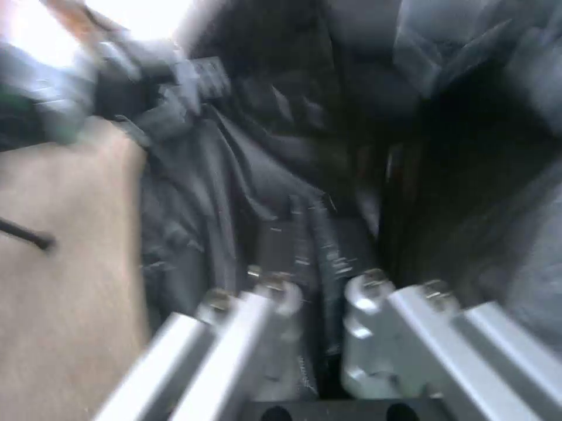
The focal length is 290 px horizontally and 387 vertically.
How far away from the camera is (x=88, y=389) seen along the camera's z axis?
51.2cm

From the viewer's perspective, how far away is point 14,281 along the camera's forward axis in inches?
24.69

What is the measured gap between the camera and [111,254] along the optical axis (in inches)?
25.35

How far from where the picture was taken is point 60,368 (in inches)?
21.06

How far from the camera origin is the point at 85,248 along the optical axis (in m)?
0.657

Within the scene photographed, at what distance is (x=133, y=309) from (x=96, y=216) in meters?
0.246

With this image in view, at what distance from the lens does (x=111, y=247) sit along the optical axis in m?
0.653

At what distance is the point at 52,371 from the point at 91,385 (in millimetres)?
88

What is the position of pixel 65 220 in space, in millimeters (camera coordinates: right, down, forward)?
(-539, 16, 700)

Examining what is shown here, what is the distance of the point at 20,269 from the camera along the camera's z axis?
64.1 centimetres

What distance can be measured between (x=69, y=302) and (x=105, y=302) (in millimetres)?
81

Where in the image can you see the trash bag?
(322, 240)

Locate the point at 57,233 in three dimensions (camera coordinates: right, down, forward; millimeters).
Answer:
(-544, 40, 682)

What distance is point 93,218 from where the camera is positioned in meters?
0.696
